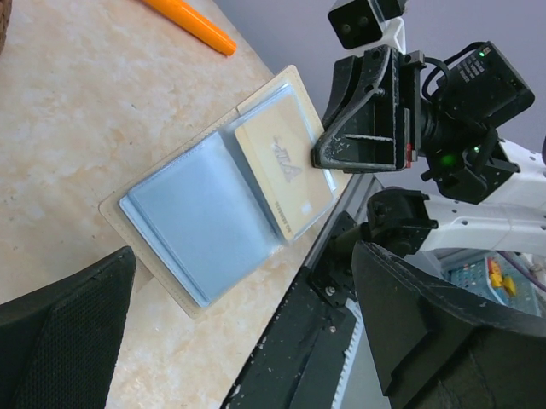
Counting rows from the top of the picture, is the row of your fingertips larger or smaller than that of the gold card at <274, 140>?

larger

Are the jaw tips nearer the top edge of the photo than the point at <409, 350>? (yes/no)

yes

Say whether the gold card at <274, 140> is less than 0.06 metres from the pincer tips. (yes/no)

no

